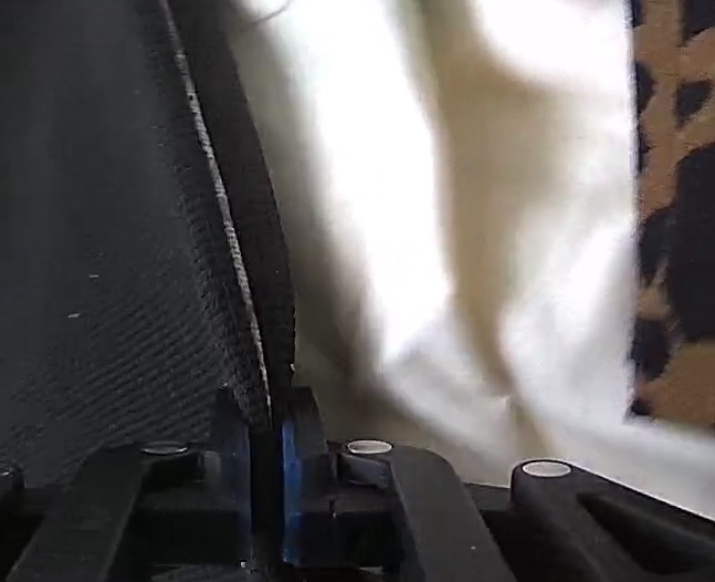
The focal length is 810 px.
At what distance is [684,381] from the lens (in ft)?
0.40

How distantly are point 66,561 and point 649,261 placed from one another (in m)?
0.10

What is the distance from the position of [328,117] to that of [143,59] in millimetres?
40

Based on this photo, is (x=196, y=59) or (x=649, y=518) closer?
(x=649, y=518)

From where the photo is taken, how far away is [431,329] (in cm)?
14.7

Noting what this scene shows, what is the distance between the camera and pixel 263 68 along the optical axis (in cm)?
16.1

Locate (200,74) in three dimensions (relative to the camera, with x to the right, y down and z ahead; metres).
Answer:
(-0.031, -0.043, 0.159)

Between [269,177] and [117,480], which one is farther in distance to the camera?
[269,177]

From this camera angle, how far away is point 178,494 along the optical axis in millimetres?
97

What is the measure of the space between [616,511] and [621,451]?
47 mm

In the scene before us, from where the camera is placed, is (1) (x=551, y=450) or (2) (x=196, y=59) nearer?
(1) (x=551, y=450)

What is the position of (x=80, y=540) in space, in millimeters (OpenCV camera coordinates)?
(-26, 25, 75)

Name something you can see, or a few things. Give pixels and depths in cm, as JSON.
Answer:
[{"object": "cream printed sheet", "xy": [442, 18], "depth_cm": 15.2}]

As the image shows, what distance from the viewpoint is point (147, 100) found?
0.16 m

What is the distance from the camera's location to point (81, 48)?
0.17 meters

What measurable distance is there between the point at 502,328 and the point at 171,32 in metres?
0.09

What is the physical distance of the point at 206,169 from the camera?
151 mm

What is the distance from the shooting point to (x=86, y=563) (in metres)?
0.07
